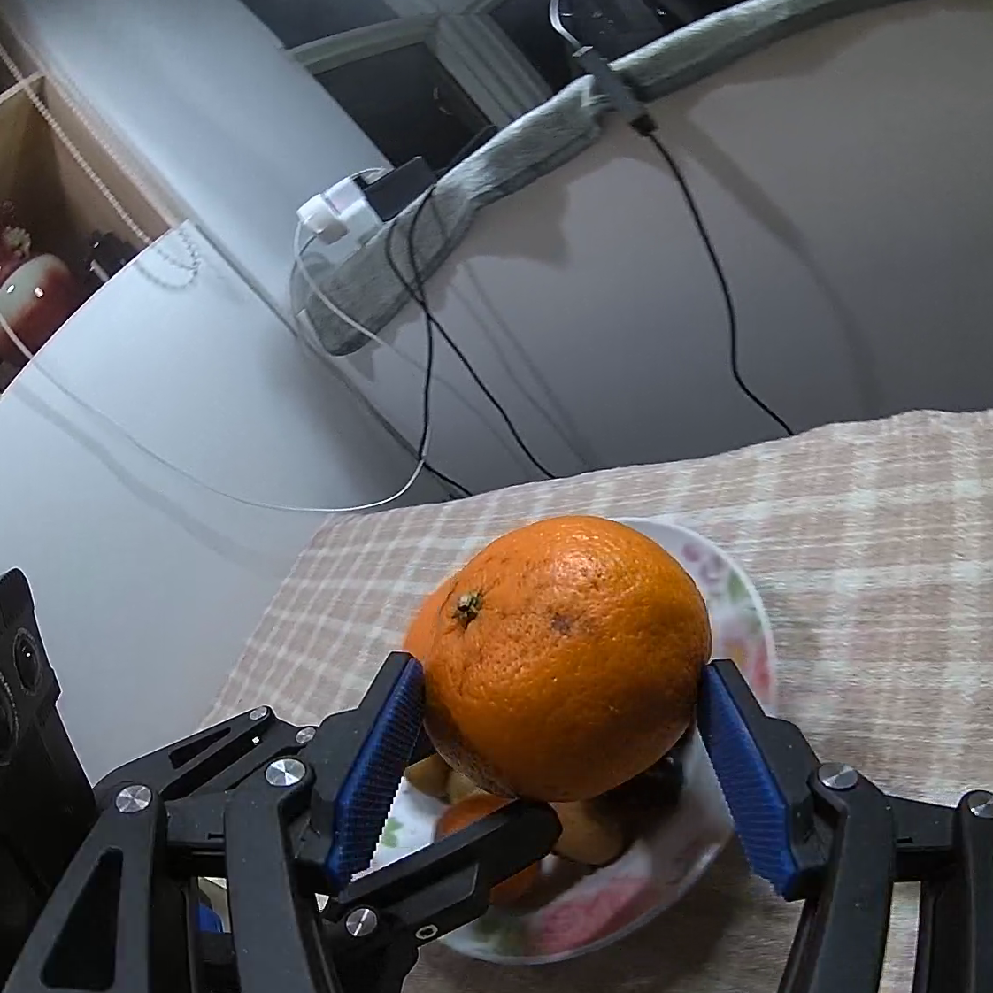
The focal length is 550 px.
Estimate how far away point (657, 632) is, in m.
0.108
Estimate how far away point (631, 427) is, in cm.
50.6
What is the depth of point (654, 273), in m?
0.362
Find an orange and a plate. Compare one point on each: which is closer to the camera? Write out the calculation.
Orange: pixel (567, 650), depth ≈ 10.3 cm
Plate: pixel (602, 905), depth ≈ 13.1 cm
Comparison: 10.3 < 13.1
Answer: orange
